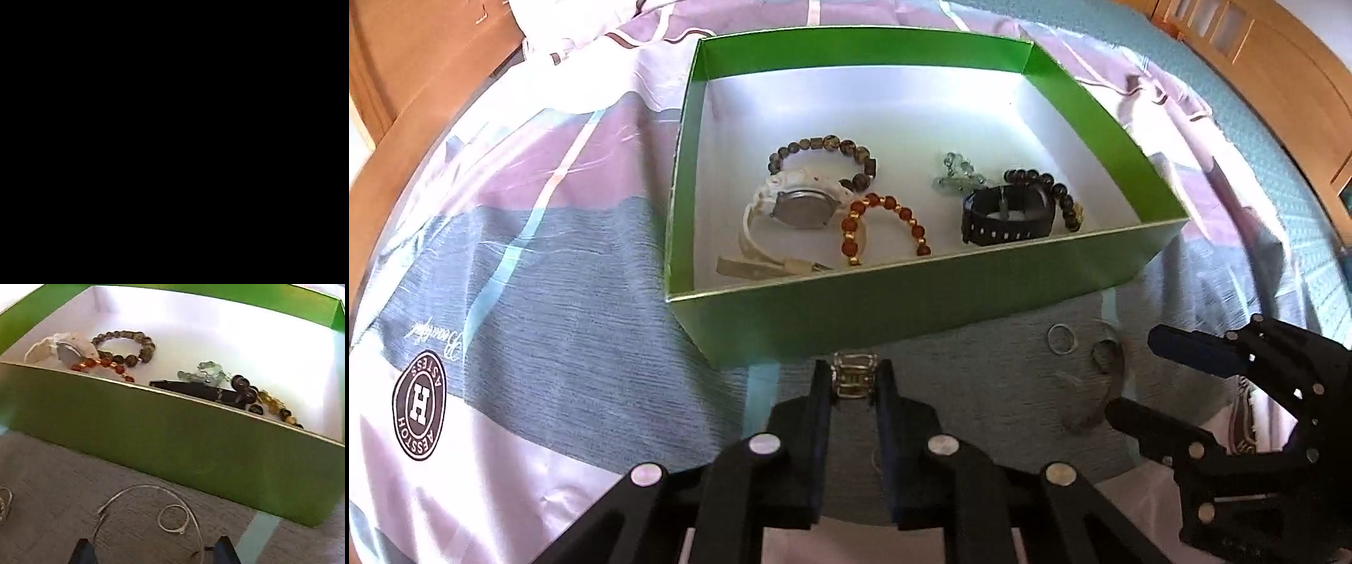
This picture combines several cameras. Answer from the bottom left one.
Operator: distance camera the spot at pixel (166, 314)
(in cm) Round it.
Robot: 32 centimeters
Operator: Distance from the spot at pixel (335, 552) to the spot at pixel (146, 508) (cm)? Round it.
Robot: 12 centimeters
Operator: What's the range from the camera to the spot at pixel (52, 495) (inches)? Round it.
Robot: 7 inches
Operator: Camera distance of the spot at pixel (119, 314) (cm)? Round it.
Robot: 34 centimeters
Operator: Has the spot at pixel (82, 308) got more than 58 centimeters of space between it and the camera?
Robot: Nope
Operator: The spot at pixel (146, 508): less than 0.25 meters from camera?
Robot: Yep
